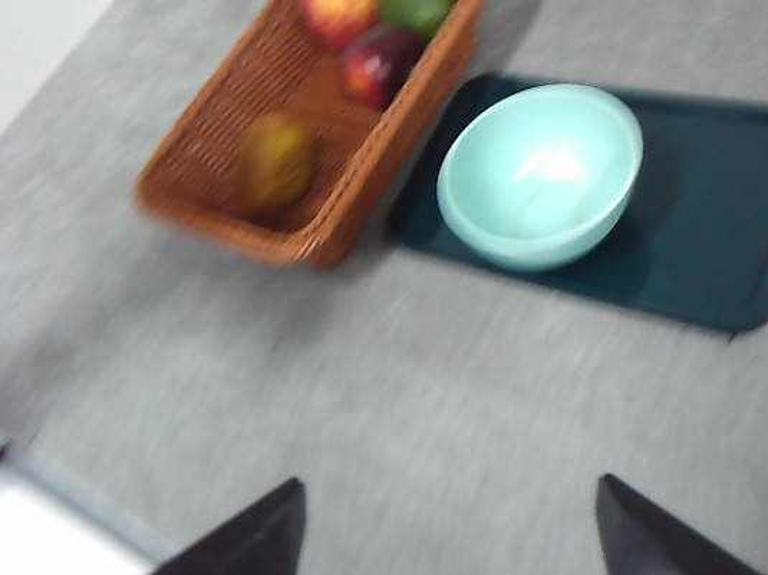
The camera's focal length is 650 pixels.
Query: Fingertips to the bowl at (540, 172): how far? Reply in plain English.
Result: I estimate 36 centimeters.
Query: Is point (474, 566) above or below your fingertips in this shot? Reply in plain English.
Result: In the shot, point (474, 566) is below the fingertips.
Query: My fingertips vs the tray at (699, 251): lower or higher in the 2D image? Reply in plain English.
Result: The fingertips are lower in the 2D image.
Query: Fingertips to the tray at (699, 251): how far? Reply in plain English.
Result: I estimate 32 centimeters.
